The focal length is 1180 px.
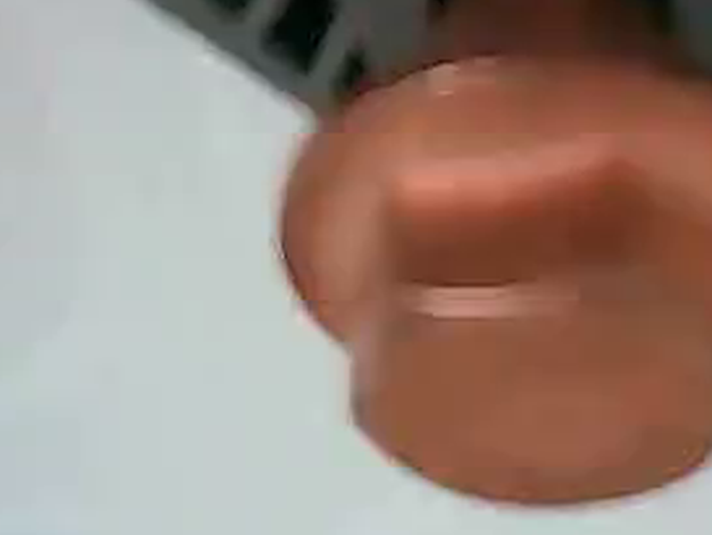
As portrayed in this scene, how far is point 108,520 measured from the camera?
23.9 cm

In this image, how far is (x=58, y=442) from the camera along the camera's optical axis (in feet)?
0.782

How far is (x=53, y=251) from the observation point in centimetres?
24.5

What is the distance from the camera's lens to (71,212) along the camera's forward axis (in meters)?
0.247

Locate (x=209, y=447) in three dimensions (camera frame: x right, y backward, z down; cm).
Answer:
(-3.1, -24.9, 3.8)

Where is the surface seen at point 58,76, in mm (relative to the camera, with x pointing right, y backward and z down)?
(-63, -251, -41)

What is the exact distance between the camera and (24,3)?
25.1 centimetres

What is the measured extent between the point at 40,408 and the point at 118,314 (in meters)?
0.026

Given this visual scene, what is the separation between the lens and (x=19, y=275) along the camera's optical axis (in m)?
0.241

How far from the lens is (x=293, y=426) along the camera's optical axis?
0.838 feet

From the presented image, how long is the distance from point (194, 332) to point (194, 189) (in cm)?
3.1

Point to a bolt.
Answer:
(546,280)

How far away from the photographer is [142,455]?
24.4cm
